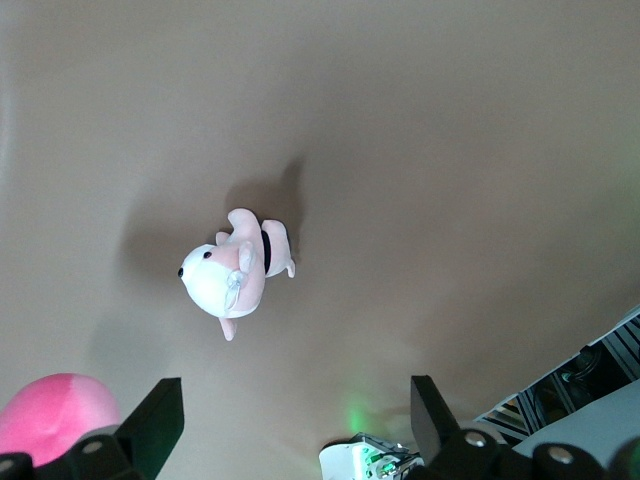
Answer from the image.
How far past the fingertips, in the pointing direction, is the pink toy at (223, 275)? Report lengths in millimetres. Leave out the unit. 332
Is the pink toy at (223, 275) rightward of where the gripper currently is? Nope.
